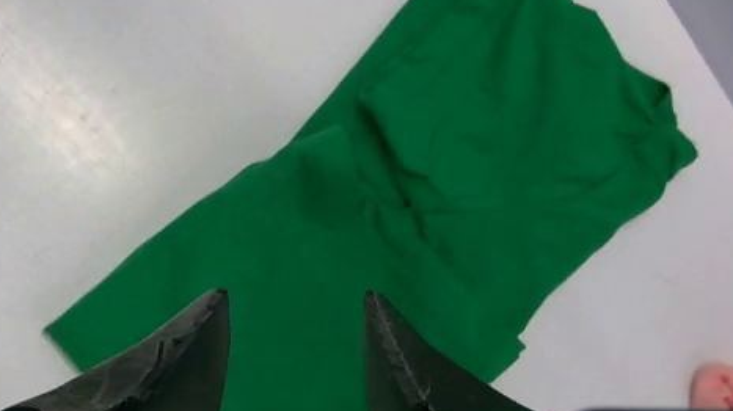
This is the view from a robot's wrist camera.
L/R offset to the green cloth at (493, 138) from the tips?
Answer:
0.110 m to the right
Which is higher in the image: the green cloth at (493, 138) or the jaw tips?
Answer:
the green cloth at (493, 138)
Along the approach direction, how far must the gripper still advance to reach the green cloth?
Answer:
0.197 m
